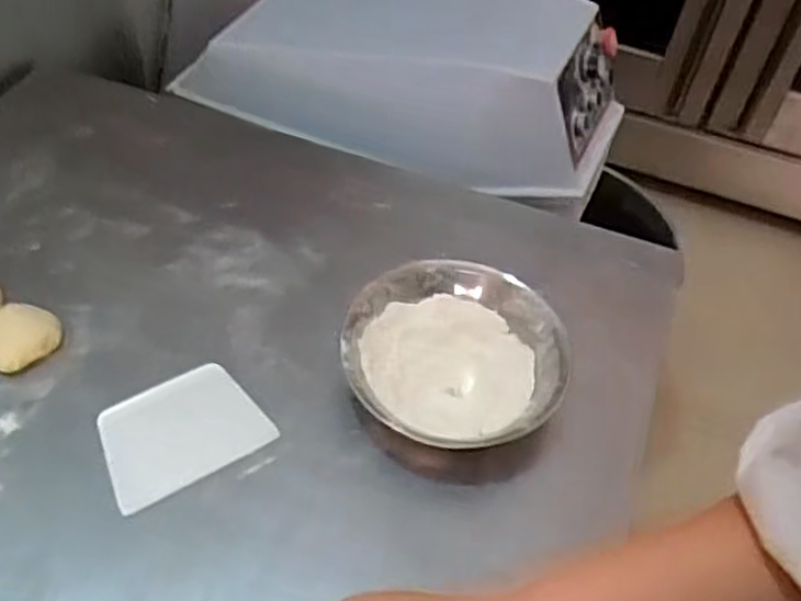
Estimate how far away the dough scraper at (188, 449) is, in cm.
65.4
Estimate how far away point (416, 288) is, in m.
0.65
